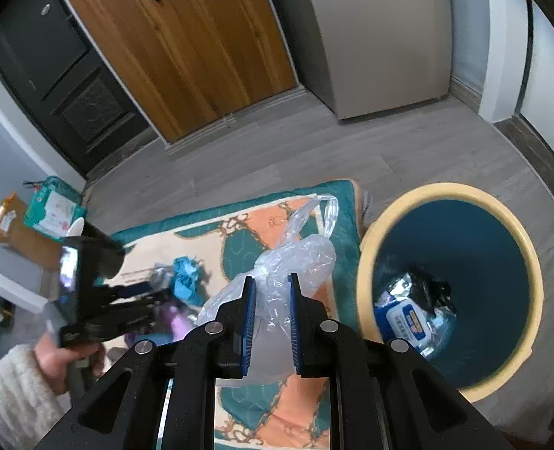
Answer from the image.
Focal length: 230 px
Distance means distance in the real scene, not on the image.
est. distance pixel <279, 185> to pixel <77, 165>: 64.2 in
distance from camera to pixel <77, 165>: 47.7 in
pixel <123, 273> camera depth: 14.4 in
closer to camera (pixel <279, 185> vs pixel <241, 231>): pixel <241, 231>
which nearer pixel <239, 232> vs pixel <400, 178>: pixel <239, 232>
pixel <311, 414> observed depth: 7.0 in
